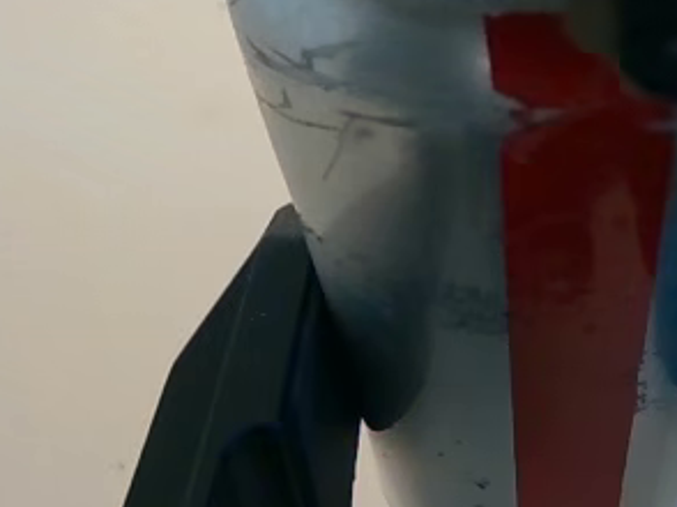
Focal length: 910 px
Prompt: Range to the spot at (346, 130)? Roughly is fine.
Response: 3 inches

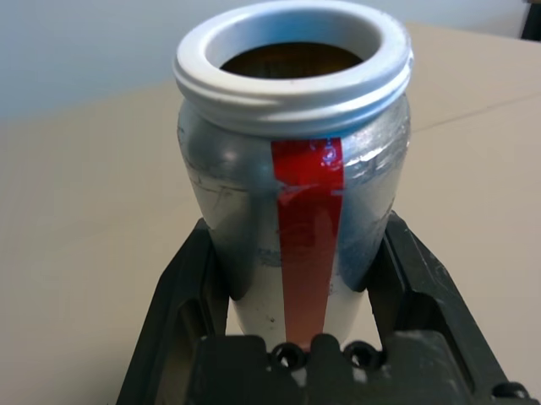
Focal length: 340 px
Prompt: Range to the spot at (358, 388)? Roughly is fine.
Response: 2 inches

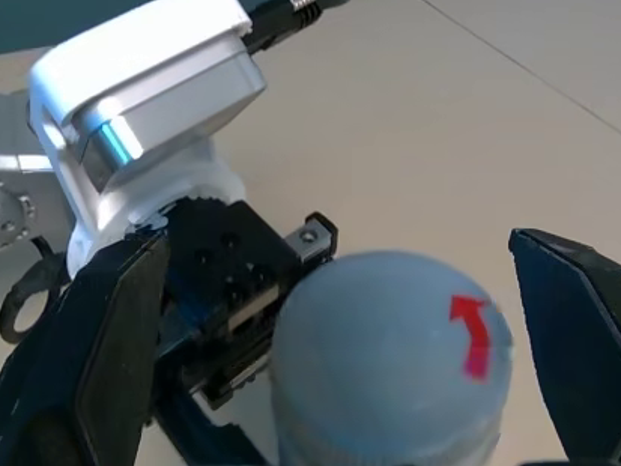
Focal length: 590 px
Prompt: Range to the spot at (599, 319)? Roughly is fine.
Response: 4 inches

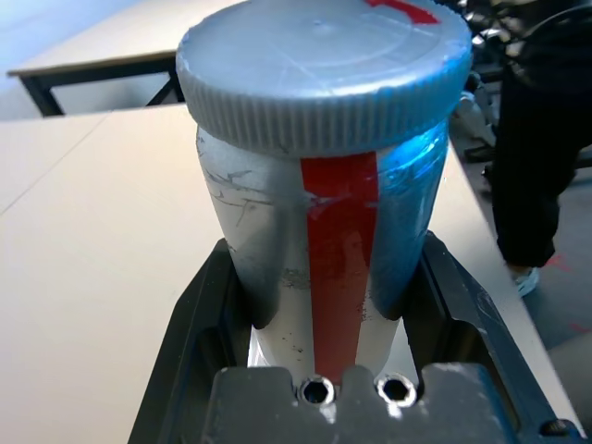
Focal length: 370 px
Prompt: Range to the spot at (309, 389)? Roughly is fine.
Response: 3 inches

